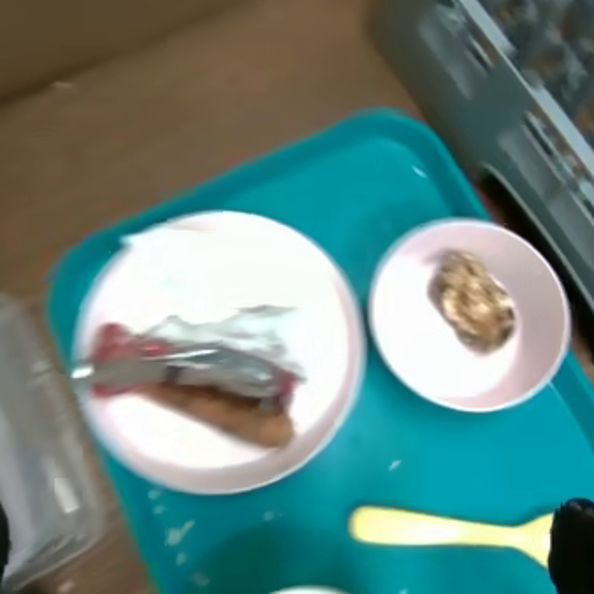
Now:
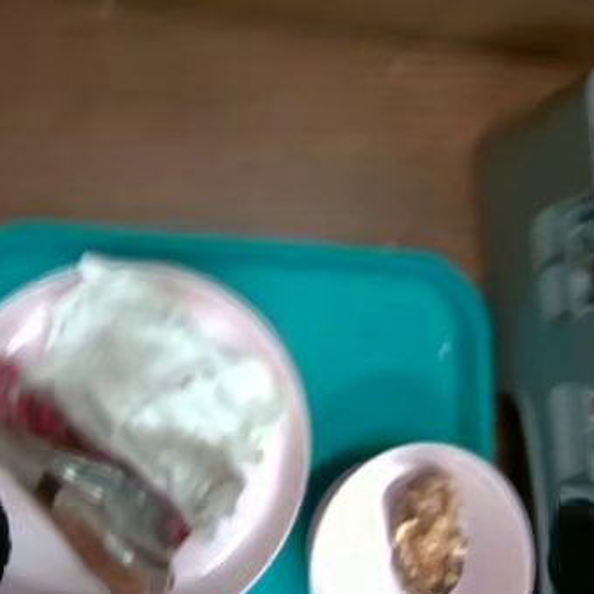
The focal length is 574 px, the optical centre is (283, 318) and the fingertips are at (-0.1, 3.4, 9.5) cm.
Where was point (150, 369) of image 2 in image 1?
[208, 285]
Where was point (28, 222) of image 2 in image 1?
[81, 235]
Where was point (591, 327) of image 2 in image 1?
[495, 77]
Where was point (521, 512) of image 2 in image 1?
[531, 245]
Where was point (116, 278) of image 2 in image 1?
[154, 237]
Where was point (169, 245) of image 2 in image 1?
[179, 204]
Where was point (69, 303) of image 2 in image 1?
[132, 266]
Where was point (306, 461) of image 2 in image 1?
[350, 297]
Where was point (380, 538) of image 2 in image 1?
[439, 322]
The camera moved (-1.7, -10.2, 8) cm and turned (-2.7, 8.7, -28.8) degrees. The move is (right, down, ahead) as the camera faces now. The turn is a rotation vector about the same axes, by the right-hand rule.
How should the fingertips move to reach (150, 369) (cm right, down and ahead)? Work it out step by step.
Match in image 1: (208, 285)
Lens distortion: small
Corrected for the turn = (208, 285) rotated by (2.7, -8.7, 28.8) degrees = (153, 202)
Disparity in y = 202 - 369 = -167 px
Pixels from centre = 202 - 318 = -116 px
Depth = (focal length * move down - pixels from centre * move ahead) / disparity = (574 * (-10.2) - (-116) * 8) / (-167) = (-5854.8 - (-928)) / (-167) = -4926.8 / (-167) = 29.5 cm
Right of the camera = (x - centre x) * depth / focal length = (150 - 283) * 29.5 / 574 = -6.8 cm
Down from the camera = (y - centre y) * depth / focal length = (369 - 318) * 29.5 / 574 = 2.6 cm
Offset = (right, down, depth) - fingertips = (-6.8, 2.6, 29.5) - (-0.1, 3.4, 9.5) = (-6.7, -0.8, 20.0) cm
Between the fingers? no
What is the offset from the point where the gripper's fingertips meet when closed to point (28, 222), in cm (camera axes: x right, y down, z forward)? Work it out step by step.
Match in image 1: (81, 235)
Lens distortion: small
Corrected for the turn = (81, 235) rotated by (2.7, -8.7, 28.8) degrees = (56, 86)
Disparity in y = 86 - 222 = -136 px
Pixels from centre = 86 - 318 = -232 px
Depth = (focal length * move down - pixels from centre * move ahead) / disparity = (574 * (-10.2) - (-232) * 8) / (-136) = (-5854.8 - (-1856)) / (-136) = -3998.8 / (-136) = 29.4 cm
Right of the camera = (x - centre x) * depth / focal length = (28 - 283) * 29.4 / 574 = -13.1 cm
Down from the camera = (y - centre y) * depth / focal length = (222 - 318) * 29.4 / 574 = -4.9 cm
Offset = (right, down, depth) - fingertips = (-13.1, -4.9, 29.4) - (-0.1, 3.4, 9.5) = (-13.0, -8.3, 19.9) cm
Between the fingers? no
